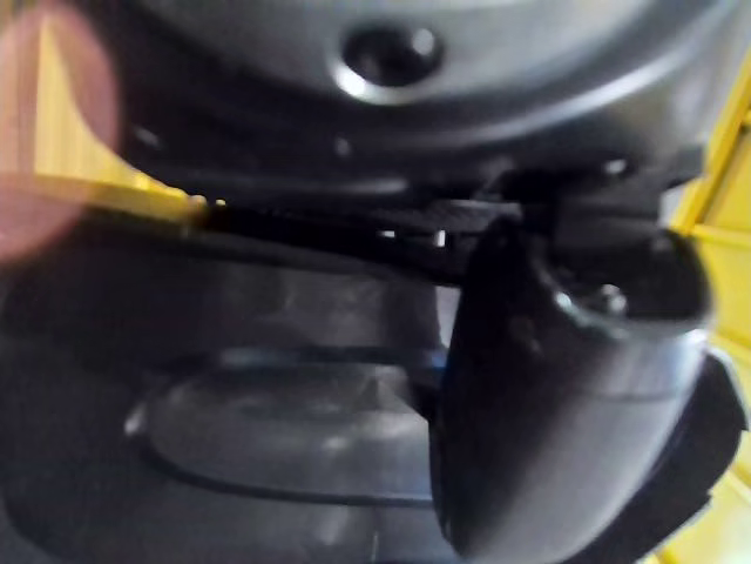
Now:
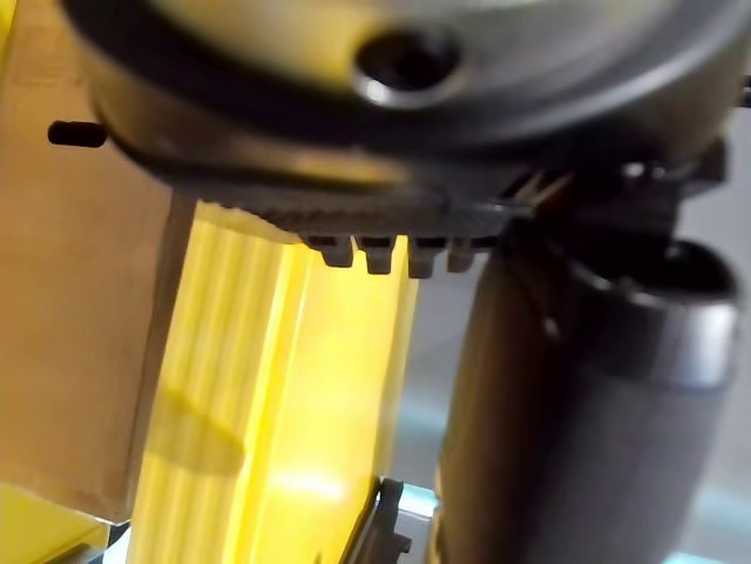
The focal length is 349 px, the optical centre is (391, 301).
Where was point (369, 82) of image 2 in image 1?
moved
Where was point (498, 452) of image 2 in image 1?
on the gripper
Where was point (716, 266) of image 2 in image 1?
on the gripper
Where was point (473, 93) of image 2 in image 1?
moved
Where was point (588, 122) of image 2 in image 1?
on the gripper
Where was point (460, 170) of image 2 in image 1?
on the gripper
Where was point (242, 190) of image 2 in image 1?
on the gripper
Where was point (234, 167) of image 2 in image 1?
on the gripper
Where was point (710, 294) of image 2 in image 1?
on the gripper
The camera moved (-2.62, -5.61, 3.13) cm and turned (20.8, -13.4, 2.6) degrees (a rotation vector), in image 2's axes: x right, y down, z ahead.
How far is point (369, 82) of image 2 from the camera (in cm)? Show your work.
In image 1: it moved, so can't triangulate
Estimated depth: about 4.3 cm
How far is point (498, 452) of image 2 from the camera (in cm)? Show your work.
In image 1: it moves with the camera, so can't triangulate
Estimated depth: about 5.8 cm
